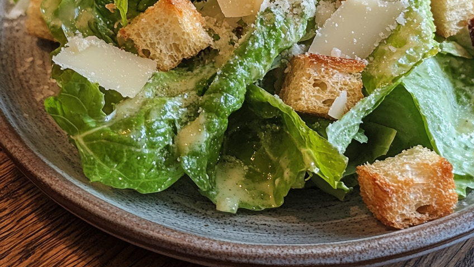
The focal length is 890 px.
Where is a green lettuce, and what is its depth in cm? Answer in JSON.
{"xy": [248, 72], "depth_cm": 29.5}
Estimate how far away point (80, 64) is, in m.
0.300
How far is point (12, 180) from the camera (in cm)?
30.9
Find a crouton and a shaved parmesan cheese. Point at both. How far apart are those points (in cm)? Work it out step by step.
Crouton: at (408, 187), depth ≈ 27.3 cm
Shaved parmesan cheese: at (105, 65), depth ≈ 30.0 cm
Difference across the image ≈ 10.5 cm
Depth difference = 30.0 - 27.3 = 2.7 cm
Distance = √(difference across the image² + depth difference²) = √(10.5² + 2.7²) = 10.8 cm
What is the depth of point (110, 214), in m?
0.264
